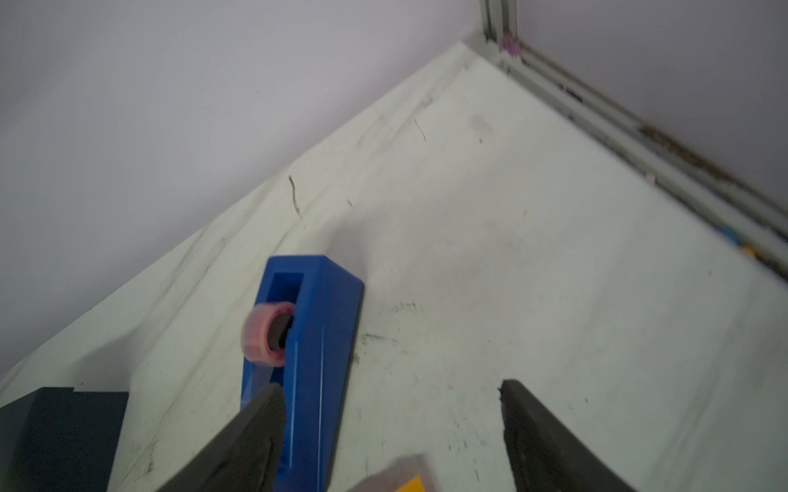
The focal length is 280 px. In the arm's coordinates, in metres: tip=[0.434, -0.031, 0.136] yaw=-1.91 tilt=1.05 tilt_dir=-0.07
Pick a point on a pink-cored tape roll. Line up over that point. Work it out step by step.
Pink-cored tape roll: pixel (258, 352)
Going straight down, the gripper lands at: (461, 402)
Offset right in the picture ≈ -0.112 m
Offset up in the picture ≈ 0.027 m
Picture right, in the arm's axes = (cos(yaw), sin(yaw)) = (cos(-1.91), sin(-1.91)) = (-0.333, -0.943)
Picture up, in the arm's axes = (-sin(yaw), cos(yaw)) = (0.943, -0.333)
Move = offset right × picture right + offset up × picture up = -0.112 × (-0.333, -0.943) + 0.027 × (0.943, -0.333) = (0.063, 0.097) m
Target = tip + move = (0.434, -0.031) + (0.063, 0.097) = (0.497, 0.066) m
Length of the move = √(0.063² + 0.097²) = 0.116 m
Lined up to begin with (within 0.02 m)? 0.116 ≥ 0.02, so no
